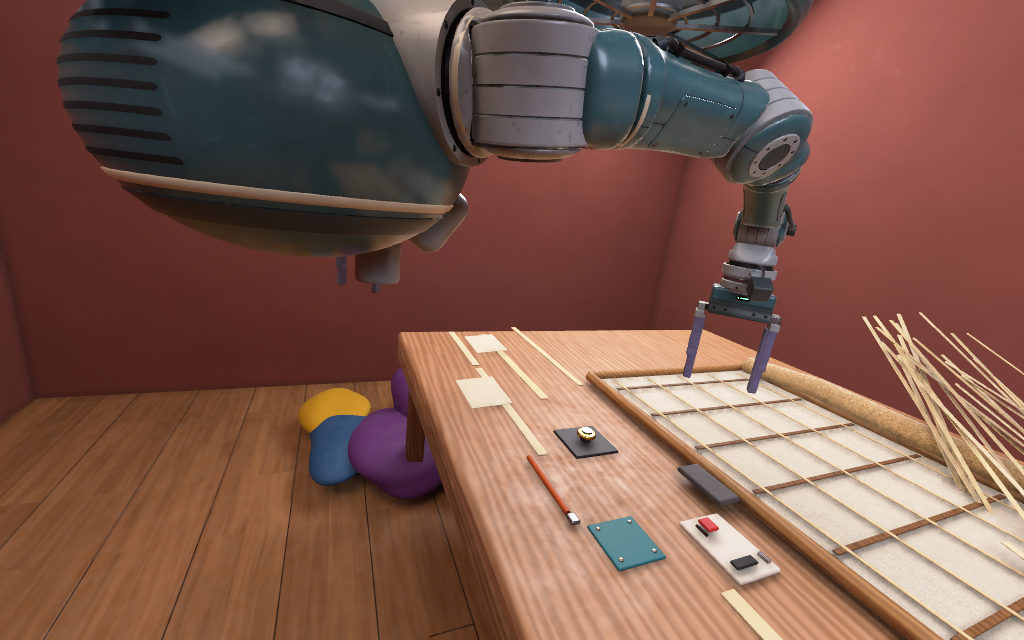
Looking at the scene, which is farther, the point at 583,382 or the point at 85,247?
the point at 85,247

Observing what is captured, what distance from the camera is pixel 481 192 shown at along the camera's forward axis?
2714 millimetres

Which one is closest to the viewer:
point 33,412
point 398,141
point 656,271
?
point 398,141

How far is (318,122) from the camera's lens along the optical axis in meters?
0.245

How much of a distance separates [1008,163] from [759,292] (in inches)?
83.33

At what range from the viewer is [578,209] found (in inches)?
118.40

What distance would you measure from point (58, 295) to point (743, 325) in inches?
150.69

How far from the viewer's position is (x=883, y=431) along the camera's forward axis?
4.080 feet

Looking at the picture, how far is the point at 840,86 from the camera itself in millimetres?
2243

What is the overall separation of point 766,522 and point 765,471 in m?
0.205

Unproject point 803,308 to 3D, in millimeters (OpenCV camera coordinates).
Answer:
(1668, -66, 2415)

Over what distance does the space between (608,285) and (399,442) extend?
209.3 cm

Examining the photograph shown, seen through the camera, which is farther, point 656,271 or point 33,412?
point 656,271

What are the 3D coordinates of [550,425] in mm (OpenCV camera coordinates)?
(101, 278, 1111)

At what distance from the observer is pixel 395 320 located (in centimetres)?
275.6

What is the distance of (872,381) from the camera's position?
2.105 metres

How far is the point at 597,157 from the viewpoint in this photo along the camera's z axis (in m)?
2.941

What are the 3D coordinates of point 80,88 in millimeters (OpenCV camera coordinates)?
(-243, -130, 238)

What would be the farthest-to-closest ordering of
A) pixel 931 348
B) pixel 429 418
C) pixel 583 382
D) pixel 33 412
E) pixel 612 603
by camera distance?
pixel 33 412
pixel 931 348
pixel 583 382
pixel 429 418
pixel 612 603

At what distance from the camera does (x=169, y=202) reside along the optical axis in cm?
27.1

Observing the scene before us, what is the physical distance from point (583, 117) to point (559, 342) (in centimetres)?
153.2

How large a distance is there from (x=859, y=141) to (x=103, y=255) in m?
3.864
